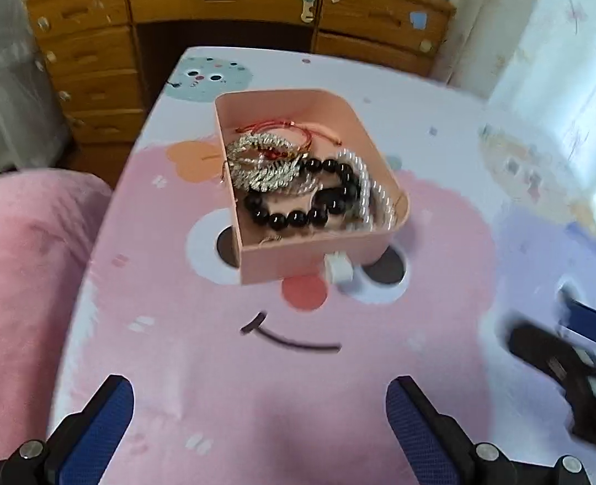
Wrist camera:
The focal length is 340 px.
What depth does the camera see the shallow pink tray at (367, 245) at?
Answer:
about 0.241 meters
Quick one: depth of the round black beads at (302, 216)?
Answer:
about 0.252 meters
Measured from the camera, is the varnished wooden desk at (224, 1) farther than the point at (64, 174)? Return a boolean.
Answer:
true
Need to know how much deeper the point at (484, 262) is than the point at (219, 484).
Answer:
about 0.127 meters
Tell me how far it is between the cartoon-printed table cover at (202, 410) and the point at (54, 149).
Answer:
about 1.317 meters
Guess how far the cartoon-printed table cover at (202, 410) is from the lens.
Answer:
about 0.194 meters
